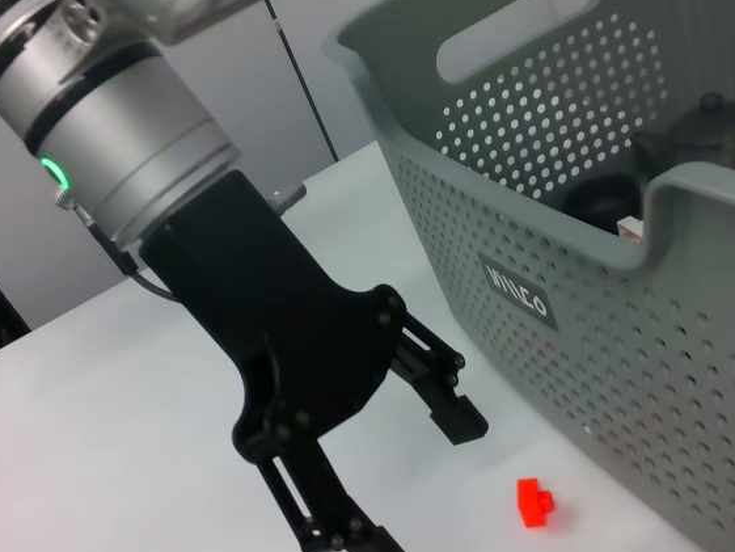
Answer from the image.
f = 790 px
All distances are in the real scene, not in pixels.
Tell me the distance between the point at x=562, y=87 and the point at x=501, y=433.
About 22.7 cm apart.
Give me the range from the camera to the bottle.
I can't find the bottle in this picture.
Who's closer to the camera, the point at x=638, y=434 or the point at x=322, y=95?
The point at x=638, y=434 is closest.
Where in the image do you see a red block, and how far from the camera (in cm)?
x=533, y=501, 36.0 cm
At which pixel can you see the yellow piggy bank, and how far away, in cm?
The camera can't see the yellow piggy bank from here.
